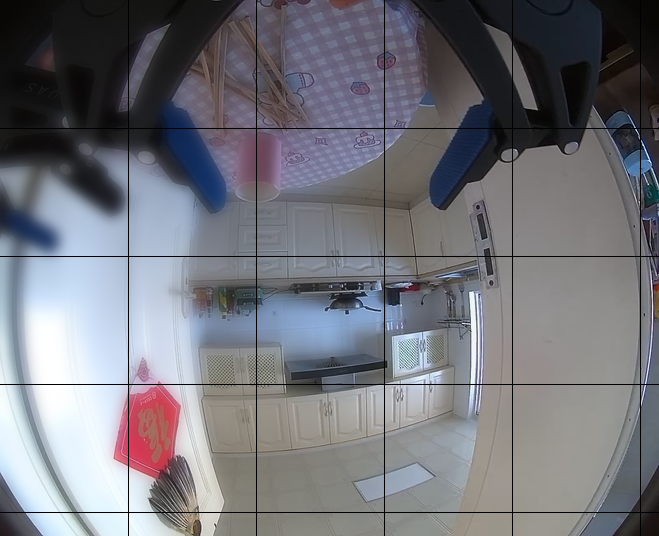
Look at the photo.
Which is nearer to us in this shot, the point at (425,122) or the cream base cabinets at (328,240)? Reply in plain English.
Should be the point at (425,122).

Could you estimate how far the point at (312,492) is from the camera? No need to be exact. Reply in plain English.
The camera is 135 centimeters from the point at (312,492).

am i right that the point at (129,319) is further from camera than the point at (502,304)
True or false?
true

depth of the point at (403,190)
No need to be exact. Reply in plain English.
Its depth is about 209 centimeters.

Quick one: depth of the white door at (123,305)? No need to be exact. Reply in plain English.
It's roughly 52 centimeters from the lens.

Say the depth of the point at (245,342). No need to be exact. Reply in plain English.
Somewhere near 235 centimeters.

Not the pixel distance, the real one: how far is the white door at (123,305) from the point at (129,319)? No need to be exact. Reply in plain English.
About 4 centimeters apart.

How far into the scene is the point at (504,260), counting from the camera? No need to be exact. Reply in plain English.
I'd say 30 centimeters.

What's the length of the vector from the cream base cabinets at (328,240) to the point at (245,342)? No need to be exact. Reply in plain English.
That's roughly 126 centimeters.

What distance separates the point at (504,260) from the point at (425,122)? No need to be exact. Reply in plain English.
Straight line: 128 centimeters.

